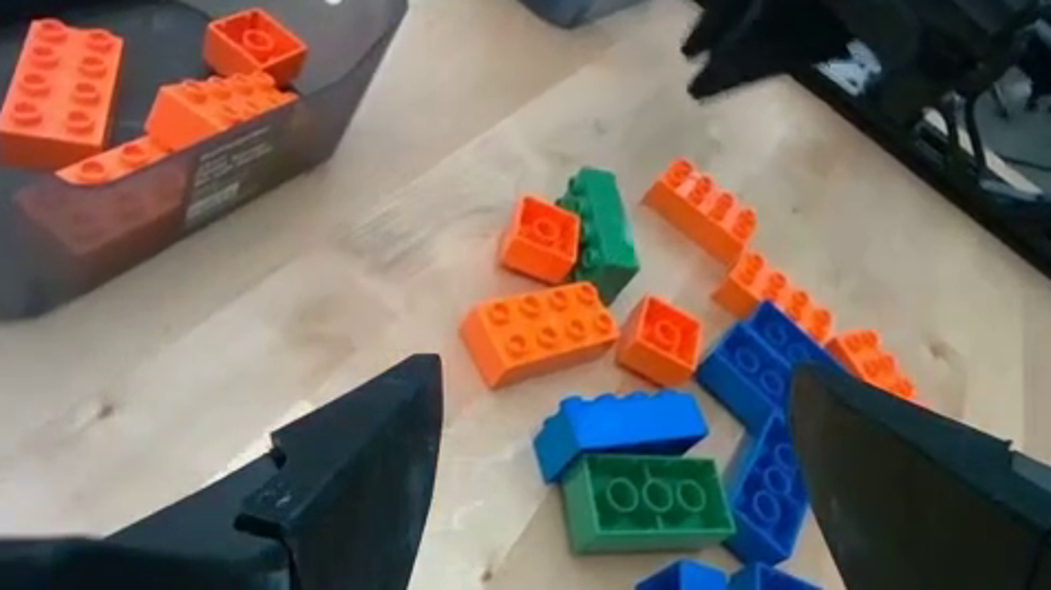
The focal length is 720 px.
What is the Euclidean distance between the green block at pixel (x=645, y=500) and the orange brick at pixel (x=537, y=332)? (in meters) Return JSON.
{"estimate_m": 0.08}

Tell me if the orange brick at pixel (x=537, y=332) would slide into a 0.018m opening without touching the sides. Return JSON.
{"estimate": false}

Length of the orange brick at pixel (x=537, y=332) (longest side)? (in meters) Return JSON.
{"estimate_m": 0.07}

